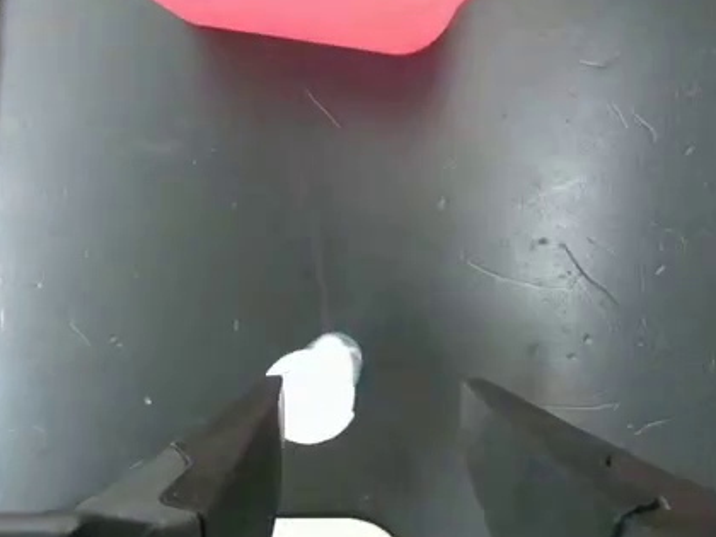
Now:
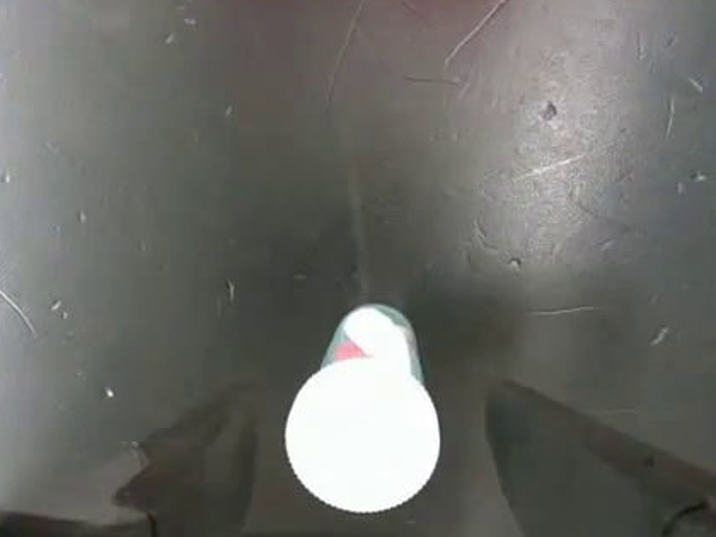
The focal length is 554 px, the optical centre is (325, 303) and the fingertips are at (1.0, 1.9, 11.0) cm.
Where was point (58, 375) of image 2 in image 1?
[112, 389]
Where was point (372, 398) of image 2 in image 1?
[320, 398]
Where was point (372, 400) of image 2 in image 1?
[321, 400]
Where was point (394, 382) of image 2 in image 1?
[336, 387]
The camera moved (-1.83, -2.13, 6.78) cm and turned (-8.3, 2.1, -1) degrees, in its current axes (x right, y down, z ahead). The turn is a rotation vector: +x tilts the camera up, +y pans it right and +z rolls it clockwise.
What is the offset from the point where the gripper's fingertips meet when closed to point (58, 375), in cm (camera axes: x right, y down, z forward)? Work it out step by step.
Match in image 1: (112, 389)
Lens distortion: small
With the camera's turn undone = (112, 389) rotated by (8.3, -2.1, 1) degrees = (90, 305)
Parallax in y = 305 - 375 = -70 px
Pixels from centre = 305 - 303 = 2 px
Depth = (focal length · move down - pixels from centre · move ahead) / parallax = (554 · (-2.13) - 2 · 6.78) / (-70) = (-1180.02 - 13.56) / (-70) = -1193.58 / (-70) = 17.1 cm
Right of the camera = (x - centre x) · depth / focal length = (58 - 325) · 17.1 / 554 = -8.2 cm
Down from the camera = (y - centre y) · depth / focal length = (375 - 303) · 17.1 / 554 = 2.2 cm
From the fingertips = (right, down, depth) - fingertips = (-8.2, 2.2, 17.1) - (1.0, 1.9, 11.0) = (-9.2, 0.3, 6.1) cm
Between the fingers? no
